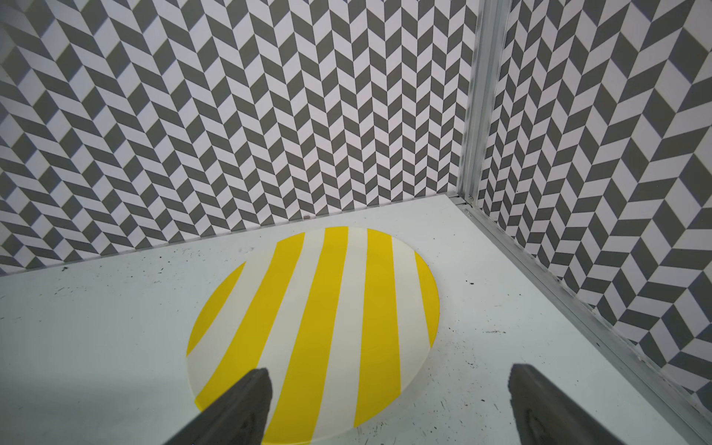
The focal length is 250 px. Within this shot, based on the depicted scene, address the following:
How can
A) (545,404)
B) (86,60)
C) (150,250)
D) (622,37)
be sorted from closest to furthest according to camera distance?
(545,404)
(622,37)
(86,60)
(150,250)

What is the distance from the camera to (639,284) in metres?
0.24

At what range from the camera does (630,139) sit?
22.6 cm

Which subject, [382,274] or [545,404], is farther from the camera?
[382,274]

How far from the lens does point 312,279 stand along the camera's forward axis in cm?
31.5

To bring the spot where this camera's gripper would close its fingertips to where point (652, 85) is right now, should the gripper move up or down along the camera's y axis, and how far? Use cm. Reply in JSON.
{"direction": "up", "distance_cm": 16.1}

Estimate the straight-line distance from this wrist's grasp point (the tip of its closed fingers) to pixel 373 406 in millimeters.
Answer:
133

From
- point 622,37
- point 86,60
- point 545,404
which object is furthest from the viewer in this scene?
point 86,60

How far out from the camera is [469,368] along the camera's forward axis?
0.22 m

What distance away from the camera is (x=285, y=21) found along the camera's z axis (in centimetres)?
32.0

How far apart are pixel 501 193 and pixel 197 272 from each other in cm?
47.4

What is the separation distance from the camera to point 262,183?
0.41m

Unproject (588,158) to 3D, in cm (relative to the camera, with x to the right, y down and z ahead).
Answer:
(23.9, -7.1, 26.7)

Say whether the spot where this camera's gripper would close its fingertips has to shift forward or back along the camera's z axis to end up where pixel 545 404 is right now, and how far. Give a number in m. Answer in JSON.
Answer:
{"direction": "back", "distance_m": 0.024}

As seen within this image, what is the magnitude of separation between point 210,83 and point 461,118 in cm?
38.8

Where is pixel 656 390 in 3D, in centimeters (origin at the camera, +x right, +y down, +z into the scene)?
(25.7, 13.3, 21.9)

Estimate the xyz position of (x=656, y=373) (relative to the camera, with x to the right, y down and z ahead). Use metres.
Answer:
(0.269, 0.126, 0.230)

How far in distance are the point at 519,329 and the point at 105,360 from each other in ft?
1.38

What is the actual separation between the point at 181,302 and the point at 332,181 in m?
0.27

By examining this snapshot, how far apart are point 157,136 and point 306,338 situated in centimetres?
33.6

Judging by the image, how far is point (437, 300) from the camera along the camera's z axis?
0.28 metres

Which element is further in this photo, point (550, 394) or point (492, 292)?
point (492, 292)

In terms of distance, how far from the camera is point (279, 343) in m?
0.25

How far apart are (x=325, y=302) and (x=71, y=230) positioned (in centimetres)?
42.2

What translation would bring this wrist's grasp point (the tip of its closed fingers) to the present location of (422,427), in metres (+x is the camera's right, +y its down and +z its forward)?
(0.038, 0.091, 0.096)

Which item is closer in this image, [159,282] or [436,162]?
[159,282]

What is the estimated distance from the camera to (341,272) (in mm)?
322
